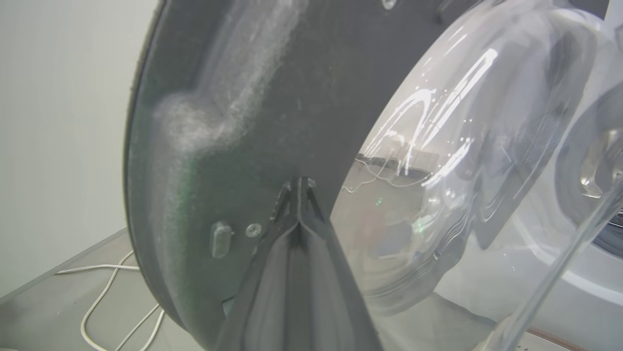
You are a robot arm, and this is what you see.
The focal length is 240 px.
(1) For this image, determine the depth of the spot at <112, 262>.
a. 134 mm
b. 395 mm
c. 679 mm
d. 230 mm
Solution: c. 679 mm
(2) For this image, determine the depth of the spot at <100, 296>.
a. 590 mm
b. 392 mm
Solution: a. 590 mm
(3) For this image, determine the depth of the spot at <158, 316>.
a. 555 mm
b. 983 mm
Solution: a. 555 mm
(4) For this image, determine the depth of the spot at <90, 334>.
a. 2280 mm
b. 510 mm
c. 1078 mm
Solution: b. 510 mm
(5) For this image, determine the depth of the spot at <81, 303>.
a. 284 mm
b. 575 mm
Solution: b. 575 mm
(6) For this image, determine the depth of the spot at <80, 317>.
a. 335 mm
b. 546 mm
Solution: b. 546 mm
(7) How far apart, point to point, are the spot at <80, 317> and the spot at <81, 303>?
a. 20 mm
b. 63 mm
c. 29 mm
d. 43 mm
Solution: d. 43 mm
(8) Estimate the distance between the camera and the spot at <82, 316>.
a. 1072 mm
b. 548 mm
c. 2098 mm
Solution: b. 548 mm
